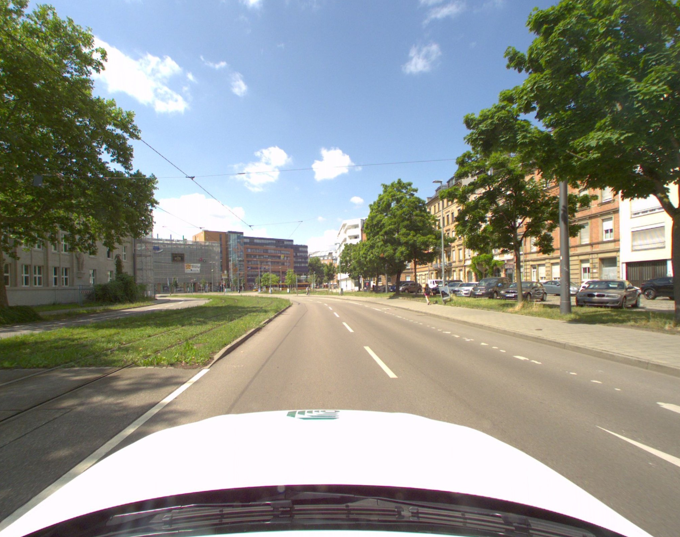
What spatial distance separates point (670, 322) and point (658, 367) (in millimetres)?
4620

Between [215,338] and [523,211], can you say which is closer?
[215,338]

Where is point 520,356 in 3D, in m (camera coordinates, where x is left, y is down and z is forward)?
(-3.84, 1.89, 7.32)

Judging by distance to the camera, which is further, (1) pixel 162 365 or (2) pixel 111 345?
(2) pixel 111 345

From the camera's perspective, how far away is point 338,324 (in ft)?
42.9

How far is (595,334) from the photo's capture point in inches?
367

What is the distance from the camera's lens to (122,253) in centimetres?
4152

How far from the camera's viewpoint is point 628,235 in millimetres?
29775

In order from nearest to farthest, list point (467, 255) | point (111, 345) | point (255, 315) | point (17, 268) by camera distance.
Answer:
point (111, 345) → point (255, 315) → point (17, 268) → point (467, 255)

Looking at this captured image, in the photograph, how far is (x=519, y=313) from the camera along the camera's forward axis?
15154 millimetres

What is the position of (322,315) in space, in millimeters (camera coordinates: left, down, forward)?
(992, 2486, 17053)

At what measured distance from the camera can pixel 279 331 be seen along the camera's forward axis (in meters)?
10.6

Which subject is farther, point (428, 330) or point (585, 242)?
point (585, 242)

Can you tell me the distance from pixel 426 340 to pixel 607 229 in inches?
1245

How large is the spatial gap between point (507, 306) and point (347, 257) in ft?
201

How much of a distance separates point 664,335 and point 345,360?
8132 mm

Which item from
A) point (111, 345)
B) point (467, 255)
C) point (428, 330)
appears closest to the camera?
point (111, 345)

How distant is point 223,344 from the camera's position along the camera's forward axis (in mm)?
7787

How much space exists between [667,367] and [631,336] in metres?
2.81

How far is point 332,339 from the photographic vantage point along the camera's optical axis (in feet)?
30.4

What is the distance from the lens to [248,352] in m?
7.19

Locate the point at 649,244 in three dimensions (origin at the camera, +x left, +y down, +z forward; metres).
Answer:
(-23.98, -1.72, 28.12)

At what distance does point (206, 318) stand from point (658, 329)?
50.3 feet
